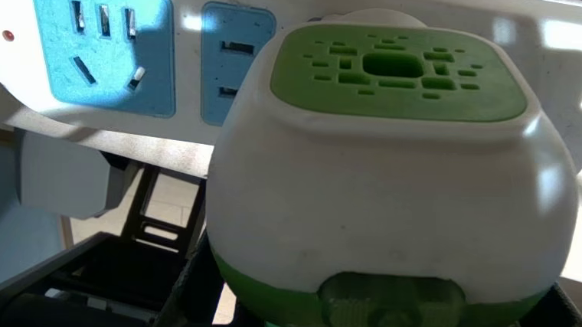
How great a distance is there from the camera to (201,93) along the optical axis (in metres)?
0.162

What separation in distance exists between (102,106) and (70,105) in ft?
0.037

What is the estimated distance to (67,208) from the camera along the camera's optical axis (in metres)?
1.022

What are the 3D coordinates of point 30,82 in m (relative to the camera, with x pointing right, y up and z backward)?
(-0.086, 0.027, -0.169)

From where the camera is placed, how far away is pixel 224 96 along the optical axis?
16.2 cm

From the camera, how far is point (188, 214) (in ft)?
2.762

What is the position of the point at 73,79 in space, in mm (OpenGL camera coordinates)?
(-71, 27, -167)

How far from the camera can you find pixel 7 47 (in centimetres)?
16.0

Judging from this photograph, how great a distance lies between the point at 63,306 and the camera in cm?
43.6

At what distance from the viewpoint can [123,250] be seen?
736mm

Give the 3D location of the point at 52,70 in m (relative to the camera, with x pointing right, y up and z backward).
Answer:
(-0.077, 0.030, -0.166)

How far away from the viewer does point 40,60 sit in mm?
164

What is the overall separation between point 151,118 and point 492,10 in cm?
11.2

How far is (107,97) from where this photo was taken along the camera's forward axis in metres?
0.170

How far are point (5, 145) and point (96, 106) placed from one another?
124.7 centimetres
